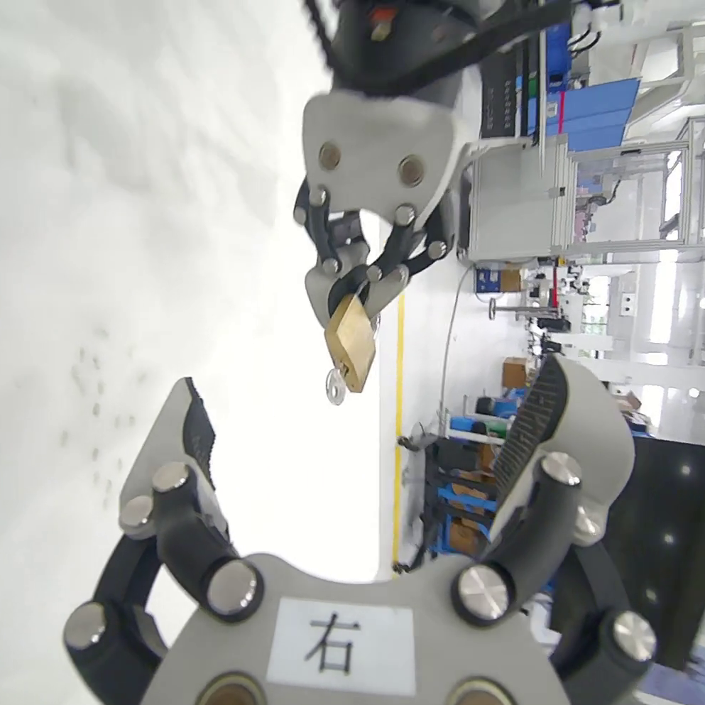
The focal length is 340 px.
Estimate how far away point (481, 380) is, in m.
4.124
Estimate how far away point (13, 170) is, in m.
0.170
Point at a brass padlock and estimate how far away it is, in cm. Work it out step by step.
Position in the image: (350, 334)
Edges: (339, 304), (365, 382)
Size in the image = √((365 - 339)² + (382 - 304)²) = 82 px
Physical size ≈ 4.2 cm
Distance from the camera = focal length · physical size / size in the image = 340 · 4.2 / 82 = 17.4 cm
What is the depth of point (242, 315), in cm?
30.2
